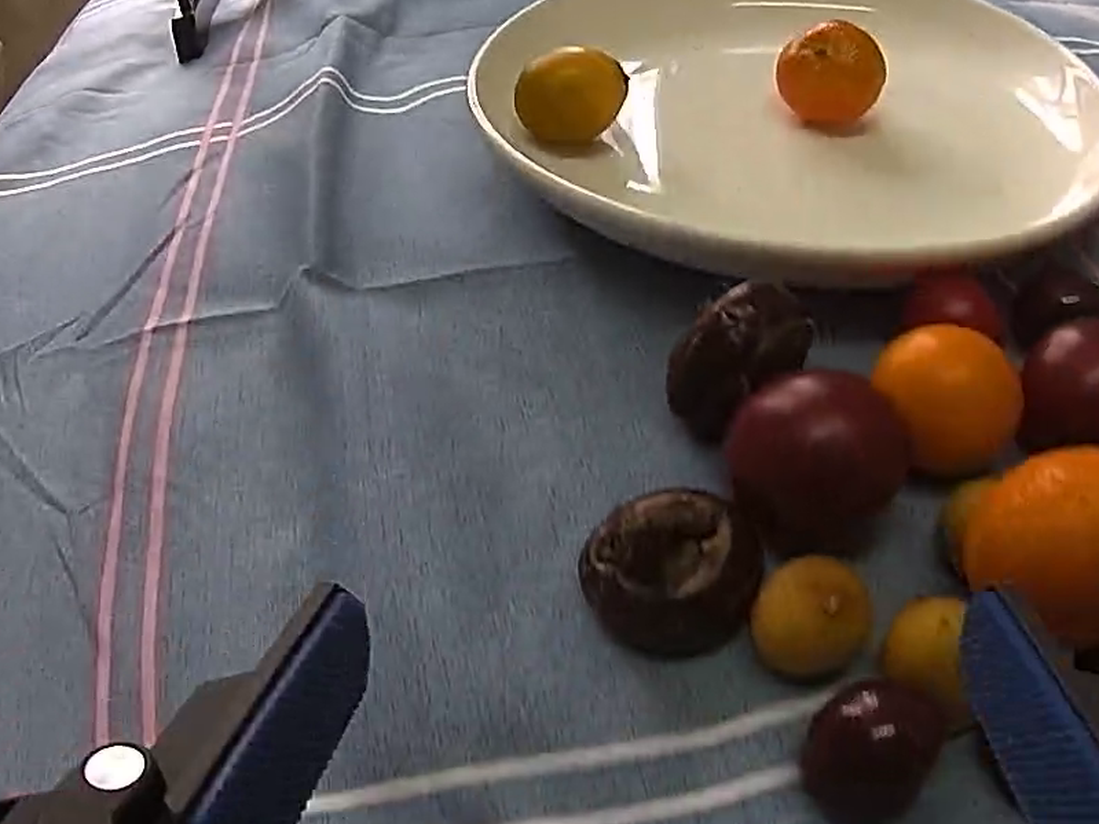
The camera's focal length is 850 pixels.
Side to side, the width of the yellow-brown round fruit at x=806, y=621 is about 2.5 cm.
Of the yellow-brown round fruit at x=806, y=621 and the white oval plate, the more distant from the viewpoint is the white oval plate.
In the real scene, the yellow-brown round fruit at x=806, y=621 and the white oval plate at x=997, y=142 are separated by 23.8 cm, point to point.
